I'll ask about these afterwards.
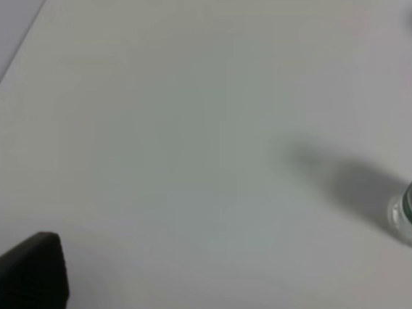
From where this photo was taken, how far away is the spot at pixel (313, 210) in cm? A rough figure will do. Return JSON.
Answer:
{"result_cm": 37}
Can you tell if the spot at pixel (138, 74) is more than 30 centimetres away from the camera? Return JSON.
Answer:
{"result": true}
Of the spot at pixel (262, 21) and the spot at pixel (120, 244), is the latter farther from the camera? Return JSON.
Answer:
{"result": false}
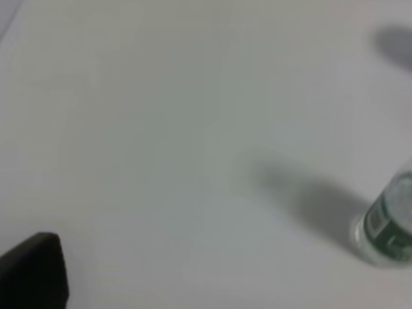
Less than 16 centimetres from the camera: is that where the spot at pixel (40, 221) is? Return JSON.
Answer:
{"result": false}
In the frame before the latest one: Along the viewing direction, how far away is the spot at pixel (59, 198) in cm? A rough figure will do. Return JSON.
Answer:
{"result_cm": 37}
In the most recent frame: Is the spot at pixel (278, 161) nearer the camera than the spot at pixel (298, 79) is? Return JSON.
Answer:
{"result": true}
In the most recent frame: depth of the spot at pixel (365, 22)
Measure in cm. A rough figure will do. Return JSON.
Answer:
{"result_cm": 57}
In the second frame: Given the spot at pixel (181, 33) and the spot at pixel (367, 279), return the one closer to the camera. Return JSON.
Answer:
{"result": "spot at pixel (367, 279)"}
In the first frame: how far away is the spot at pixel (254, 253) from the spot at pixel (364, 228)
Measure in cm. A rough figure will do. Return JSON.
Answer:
{"result_cm": 9}
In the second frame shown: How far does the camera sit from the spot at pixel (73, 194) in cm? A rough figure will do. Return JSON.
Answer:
{"result_cm": 39}
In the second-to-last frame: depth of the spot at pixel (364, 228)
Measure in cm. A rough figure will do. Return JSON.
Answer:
{"result_cm": 36}
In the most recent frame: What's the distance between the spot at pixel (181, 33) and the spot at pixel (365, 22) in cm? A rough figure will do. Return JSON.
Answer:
{"result_cm": 24}
